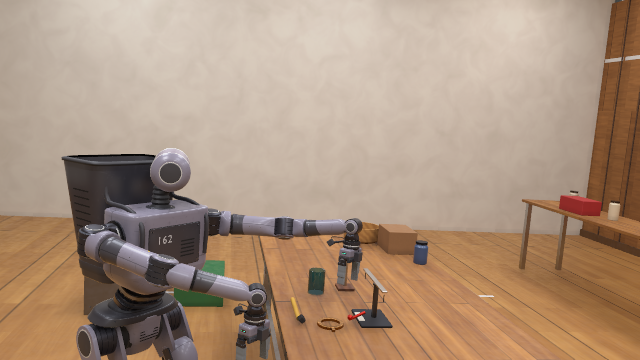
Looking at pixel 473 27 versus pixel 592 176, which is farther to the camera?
pixel 592 176

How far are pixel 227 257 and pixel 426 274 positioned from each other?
3.138 m

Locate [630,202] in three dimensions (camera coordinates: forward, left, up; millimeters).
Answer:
(7224, -4199, -304)

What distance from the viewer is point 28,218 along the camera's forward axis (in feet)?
22.033

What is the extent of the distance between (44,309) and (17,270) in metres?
1.057

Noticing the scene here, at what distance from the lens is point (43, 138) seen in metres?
6.739

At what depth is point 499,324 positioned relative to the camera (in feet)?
7.346

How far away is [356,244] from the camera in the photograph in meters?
2.050

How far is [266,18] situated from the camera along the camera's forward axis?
22.944ft

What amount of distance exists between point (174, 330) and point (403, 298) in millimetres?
1028

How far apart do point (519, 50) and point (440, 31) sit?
4.000 ft

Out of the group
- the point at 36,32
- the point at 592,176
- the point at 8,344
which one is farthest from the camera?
the point at 592,176

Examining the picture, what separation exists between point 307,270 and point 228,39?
4868 millimetres

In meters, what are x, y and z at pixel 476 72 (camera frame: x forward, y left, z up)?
(7.566, -2.217, 1.523)

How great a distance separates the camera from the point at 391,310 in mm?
2313

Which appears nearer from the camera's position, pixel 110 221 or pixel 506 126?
pixel 110 221

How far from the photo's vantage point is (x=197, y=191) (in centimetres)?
714.3

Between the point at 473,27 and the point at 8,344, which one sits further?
the point at 473,27

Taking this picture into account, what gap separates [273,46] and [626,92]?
490.2cm

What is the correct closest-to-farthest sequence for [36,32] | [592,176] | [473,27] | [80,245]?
[80,245] < [36,32] < [473,27] < [592,176]

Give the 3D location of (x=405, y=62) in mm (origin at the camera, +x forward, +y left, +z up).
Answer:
(7378, -1181, 1623)

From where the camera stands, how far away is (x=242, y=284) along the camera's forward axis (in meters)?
1.600

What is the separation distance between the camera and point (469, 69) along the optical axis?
7.543 metres
